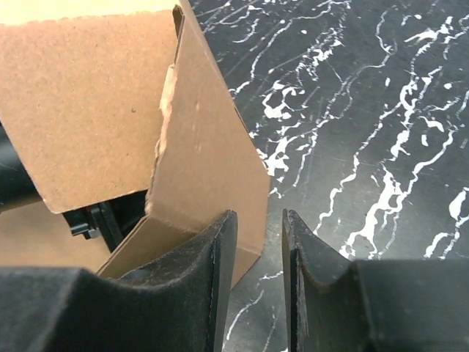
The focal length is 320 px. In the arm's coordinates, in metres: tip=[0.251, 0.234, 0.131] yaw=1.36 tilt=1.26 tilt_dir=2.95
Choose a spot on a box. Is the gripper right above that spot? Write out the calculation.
Box: at (80, 61)
Spot straight below the gripper: (268, 255)
Error right in the image ≈ -0.055 m
Error up in the image ≈ 0.036 m
Image right, in the arm's axes = (cos(yaw), sin(yaw)) = (cos(1.36), sin(1.36)) = (0.209, 0.978)
Image up, in the arm's axes = (-sin(yaw), cos(yaw)) = (-0.978, 0.209)
Move = error right × image right + error up × image up = -0.055 × (0.209, 0.978) + 0.036 × (-0.978, 0.209) = (-0.047, -0.046) m
New position = tip + move = (0.251, 0.234) + (-0.047, -0.046) = (0.204, 0.188) m
Distance to move = √((-0.047)² + (-0.046)²) = 0.066 m
Lined up (within 0.02 m)? 0.066 ≥ 0.02, so no
